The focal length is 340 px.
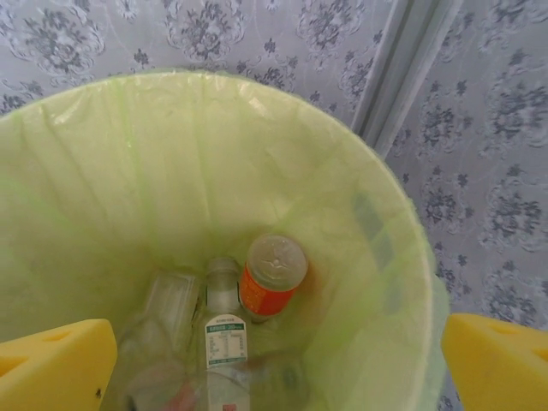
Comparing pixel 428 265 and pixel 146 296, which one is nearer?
pixel 428 265

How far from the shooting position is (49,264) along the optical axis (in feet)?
0.82

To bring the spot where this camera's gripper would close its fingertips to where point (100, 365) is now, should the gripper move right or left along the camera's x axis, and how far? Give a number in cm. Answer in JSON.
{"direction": "left", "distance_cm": 4.7}

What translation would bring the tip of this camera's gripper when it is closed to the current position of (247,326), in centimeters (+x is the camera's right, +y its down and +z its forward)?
(-3.1, 9.7, 27.4)

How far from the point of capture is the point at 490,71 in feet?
0.89

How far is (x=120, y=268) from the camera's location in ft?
1.13

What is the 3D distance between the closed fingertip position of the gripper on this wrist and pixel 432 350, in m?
0.08

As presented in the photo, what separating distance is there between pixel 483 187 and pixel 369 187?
0.17m

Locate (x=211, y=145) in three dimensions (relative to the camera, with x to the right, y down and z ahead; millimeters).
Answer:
(-52, -50, 278)

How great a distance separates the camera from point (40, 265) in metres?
0.24

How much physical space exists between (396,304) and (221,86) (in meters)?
0.18

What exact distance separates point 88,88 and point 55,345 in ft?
0.65

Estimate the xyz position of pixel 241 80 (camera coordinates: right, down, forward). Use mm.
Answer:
(-23, -88, 235)

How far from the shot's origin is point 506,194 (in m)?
0.28

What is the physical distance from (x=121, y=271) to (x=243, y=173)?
173 mm

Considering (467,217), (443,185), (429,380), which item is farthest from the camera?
(443,185)

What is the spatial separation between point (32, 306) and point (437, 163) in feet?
1.26

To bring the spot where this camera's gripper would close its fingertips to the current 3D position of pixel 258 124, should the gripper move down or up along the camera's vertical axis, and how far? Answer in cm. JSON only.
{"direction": "up", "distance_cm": 9.7}

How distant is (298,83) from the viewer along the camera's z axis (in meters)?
0.36

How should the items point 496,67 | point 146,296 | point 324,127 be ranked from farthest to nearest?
point 146,296 > point 496,67 > point 324,127

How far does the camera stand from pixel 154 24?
267 mm

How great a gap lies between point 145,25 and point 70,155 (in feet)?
0.40

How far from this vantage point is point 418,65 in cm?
33.6

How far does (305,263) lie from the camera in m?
0.31

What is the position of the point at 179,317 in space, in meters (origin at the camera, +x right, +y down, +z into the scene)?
(-0.107, 0.124, 0.372)

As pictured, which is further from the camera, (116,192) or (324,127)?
(116,192)

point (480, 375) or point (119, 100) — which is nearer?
point (480, 375)
